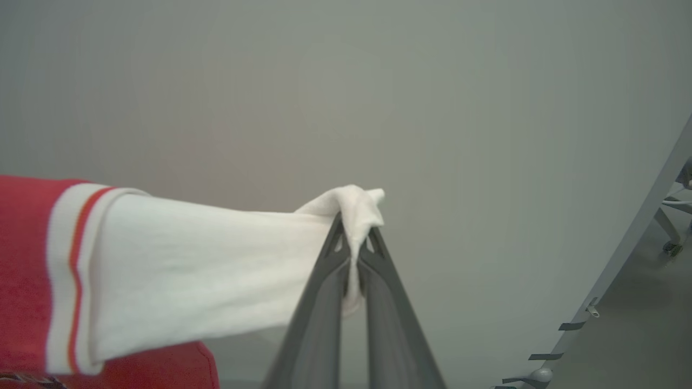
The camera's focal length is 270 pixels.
Query: Tell me if the spot at pixel <503, 214> is farther away than the spot at pixel <551, 113>. Reply YES or NO.
Result: YES
Query: What distance separates the spot at pixel <452, 275> from the camera (centimeters)? Use a full sentence.
Result: Looking through the camera, the spot at pixel <452, 275> is about 40.2 cm away.
Query: the depth at the spot at pixel <512, 254> (centimeters)? Use a full sentence.
Result: From the lens, the spot at pixel <512, 254> is about 38.7 cm away.
Query: How far into the scene is the spot at pixel <530, 260>, counting from the camera (centimeters)? Use a full sentence.
Result: Looking through the camera, the spot at pixel <530, 260> is about 39.6 cm away.
Query: distance from camera to the spot at pixel <198, 55> (centimeters)? Use a full sentence.
Result: The camera depth at the spot at pixel <198, 55> is 25.9 cm.
Query: Where along the depth axis is the spot at pixel <332, 84>, counting from the camera (centimeters)? Use a full sentence.
Result: The camera sees the spot at pixel <332, 84> at a depth of 27.1 cm.
Query: Estimate the distance that separates the spot at pixel <512, 254> and the spot at pixel <332, 84>. Answer in centimeters. Use a full sentence.
Result: The segment joining the spot at pixel <512, 254> and the spot at pixel <332, 84> has a length of 34.9 cm.
